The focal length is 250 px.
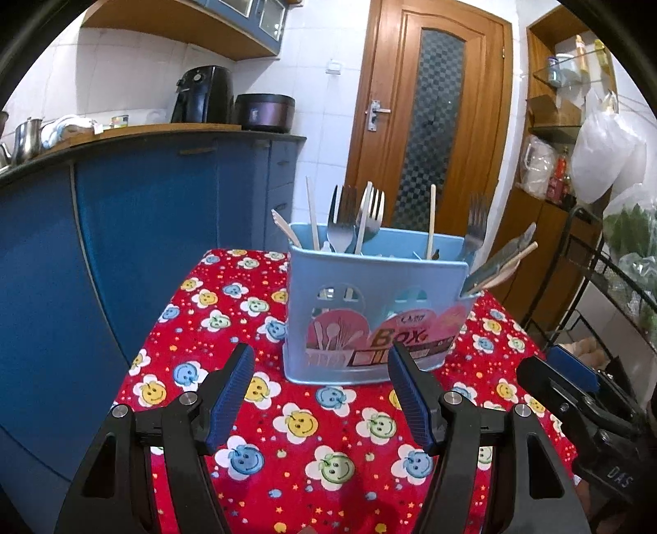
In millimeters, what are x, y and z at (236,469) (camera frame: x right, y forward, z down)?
(-69, 151, 148)

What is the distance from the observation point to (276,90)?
116.7 cm

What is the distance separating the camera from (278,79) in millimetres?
1124

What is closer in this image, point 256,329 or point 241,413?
point 241,413

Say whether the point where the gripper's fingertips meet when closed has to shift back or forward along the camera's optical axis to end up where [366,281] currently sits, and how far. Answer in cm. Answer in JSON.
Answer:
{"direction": "forward", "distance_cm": 5.0}

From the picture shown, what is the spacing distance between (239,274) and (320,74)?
4.413ft

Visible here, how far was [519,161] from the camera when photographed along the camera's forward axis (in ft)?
3.05

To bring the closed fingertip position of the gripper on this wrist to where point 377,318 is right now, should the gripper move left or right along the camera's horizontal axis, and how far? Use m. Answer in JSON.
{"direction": "right", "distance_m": 0.043}

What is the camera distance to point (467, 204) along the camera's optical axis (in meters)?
1.25

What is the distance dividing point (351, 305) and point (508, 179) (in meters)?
1.48

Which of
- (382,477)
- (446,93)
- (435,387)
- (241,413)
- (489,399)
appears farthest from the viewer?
(446,93)

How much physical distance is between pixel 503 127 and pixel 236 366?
1.64m

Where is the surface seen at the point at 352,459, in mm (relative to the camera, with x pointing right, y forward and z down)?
(24, 172, 148)

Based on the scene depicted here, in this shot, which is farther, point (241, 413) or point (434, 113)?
point (434, 113)

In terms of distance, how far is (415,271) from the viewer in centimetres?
18.1

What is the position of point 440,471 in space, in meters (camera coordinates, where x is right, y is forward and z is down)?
(0.030, 0.047, 0.049)

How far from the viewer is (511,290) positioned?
3.070 ft

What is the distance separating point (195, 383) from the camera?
8.48 inches

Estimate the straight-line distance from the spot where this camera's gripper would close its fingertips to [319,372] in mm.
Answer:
115

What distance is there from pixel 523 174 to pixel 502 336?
3.625 ft

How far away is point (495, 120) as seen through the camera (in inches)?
37.82

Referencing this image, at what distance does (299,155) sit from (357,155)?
1.125 feet

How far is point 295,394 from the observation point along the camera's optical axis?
0.740 ft

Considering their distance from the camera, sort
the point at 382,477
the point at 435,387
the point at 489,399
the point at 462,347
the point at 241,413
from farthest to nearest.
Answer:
the point at 462,347 → the point at 489,399 → the point at 241,413 → the point at 382,477 → the point at 435,387

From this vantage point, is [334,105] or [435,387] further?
[334,105]

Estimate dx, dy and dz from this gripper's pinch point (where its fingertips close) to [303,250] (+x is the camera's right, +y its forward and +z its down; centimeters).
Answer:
(-1.3, 3.7, -5.5)

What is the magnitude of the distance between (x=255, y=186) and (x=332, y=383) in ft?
3.05
